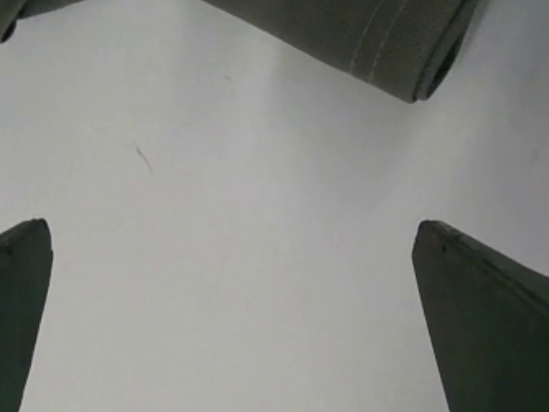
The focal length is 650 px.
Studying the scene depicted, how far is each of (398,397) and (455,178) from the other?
0.084m

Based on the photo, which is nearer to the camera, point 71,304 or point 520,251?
point 520,251

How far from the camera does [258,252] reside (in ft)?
0.791

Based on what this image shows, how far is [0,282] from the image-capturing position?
0.381ft

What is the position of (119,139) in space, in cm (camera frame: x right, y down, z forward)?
(-6.3, -2.7, 25.7)

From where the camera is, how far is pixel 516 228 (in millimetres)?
189

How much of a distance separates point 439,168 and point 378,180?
0.020m

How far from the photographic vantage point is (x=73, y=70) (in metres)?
0.255

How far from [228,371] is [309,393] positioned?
37 mm

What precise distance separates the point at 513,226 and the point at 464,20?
6.3cm

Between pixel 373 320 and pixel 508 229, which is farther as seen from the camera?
pixel 373 320

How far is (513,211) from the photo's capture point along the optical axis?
18.8 centimetres

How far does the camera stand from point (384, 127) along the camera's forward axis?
19.8 centimetres

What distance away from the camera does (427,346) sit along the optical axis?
217 mm

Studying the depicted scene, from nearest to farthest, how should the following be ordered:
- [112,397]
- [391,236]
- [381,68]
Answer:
[381,68] → [391,236] → [112,397]

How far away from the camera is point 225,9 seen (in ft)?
0.673

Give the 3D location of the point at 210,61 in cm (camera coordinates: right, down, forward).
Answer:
(-2.3, -5.0, 22.2)

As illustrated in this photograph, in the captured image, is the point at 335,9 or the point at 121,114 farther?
the point at 121,114

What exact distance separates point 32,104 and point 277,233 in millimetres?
128

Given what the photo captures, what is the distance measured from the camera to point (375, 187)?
0.679 ft

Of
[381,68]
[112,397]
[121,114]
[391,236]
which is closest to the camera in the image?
[381,68]

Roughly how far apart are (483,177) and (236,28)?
0.301 feet

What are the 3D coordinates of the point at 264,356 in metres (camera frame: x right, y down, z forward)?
(-0.004, 0.059, 0.257)
